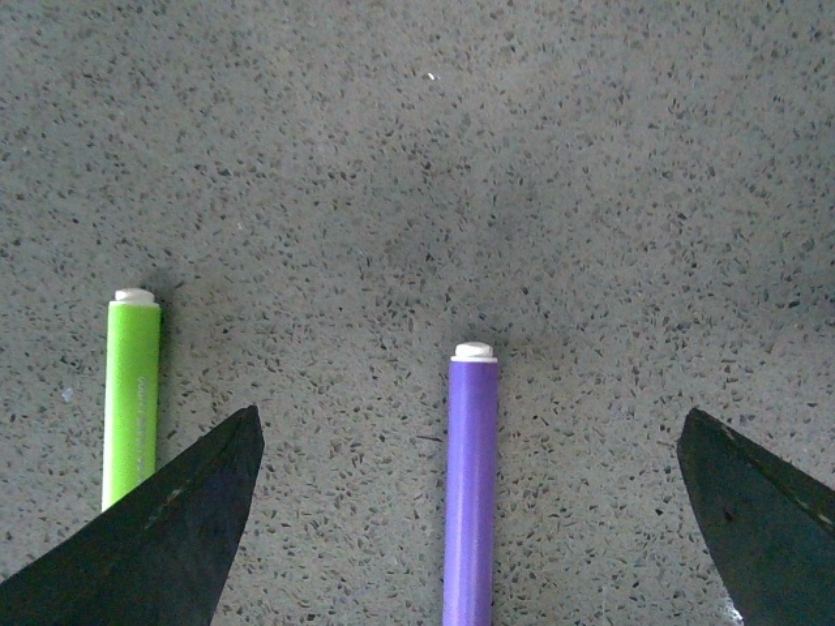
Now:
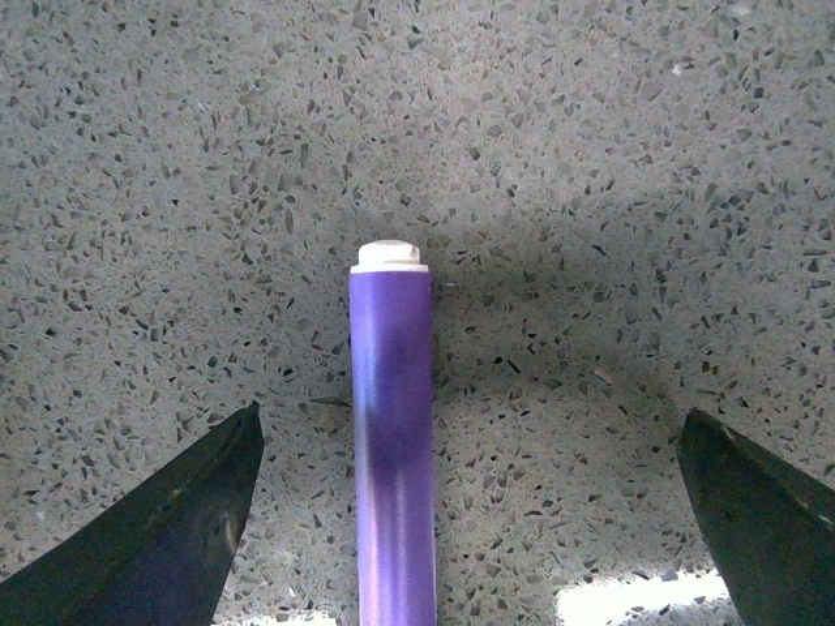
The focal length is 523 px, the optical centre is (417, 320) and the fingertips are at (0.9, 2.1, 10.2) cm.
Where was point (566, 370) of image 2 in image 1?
[576, 425]
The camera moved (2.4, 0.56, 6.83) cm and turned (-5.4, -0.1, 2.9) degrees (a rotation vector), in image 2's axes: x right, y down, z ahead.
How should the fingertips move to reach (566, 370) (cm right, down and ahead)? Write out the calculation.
Match in image 1: (576, 425)
Lens distortion: small, but the shift is too small to rely on once the turn is undone
Depth ≈ 10.6 cm
Right of the camera = (x - centre x) · depth / focal length = (566 - 417) · 10.6 / 523 = 3.0 cm
Down from the camera = (y - centre y) · depth / focal length = (370 - 320) · 10.6 / 523 = 1.0 cm
From the fingertips = (right, down, depth) - fingertips = (3.0, 1.0, 10.6) - (0.9, 2.1, 10.2) = (2.1, -1.1, 0.4) cm
Is that point where the fingertips would close? maybe
